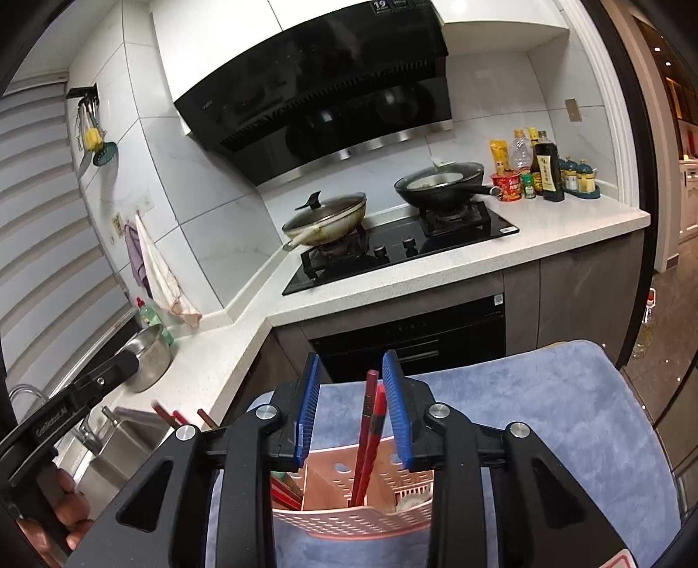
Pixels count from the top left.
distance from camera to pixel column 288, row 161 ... 99.8 centimetres
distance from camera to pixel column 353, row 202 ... 86.3 centimetres
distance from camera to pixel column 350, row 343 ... 79.9 centimetres
